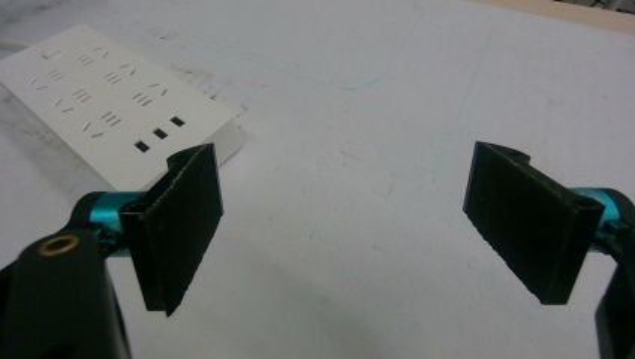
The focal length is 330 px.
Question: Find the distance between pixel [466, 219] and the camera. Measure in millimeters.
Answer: ~200 mm

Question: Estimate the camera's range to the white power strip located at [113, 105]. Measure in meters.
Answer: ~0.232 m

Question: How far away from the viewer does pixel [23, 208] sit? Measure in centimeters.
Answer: ~21.7 cm

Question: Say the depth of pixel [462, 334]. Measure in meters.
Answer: ~0.162 m

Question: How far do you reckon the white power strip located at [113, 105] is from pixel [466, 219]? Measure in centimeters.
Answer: ~25.3 cm

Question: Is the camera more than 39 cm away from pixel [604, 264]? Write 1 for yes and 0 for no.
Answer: 0

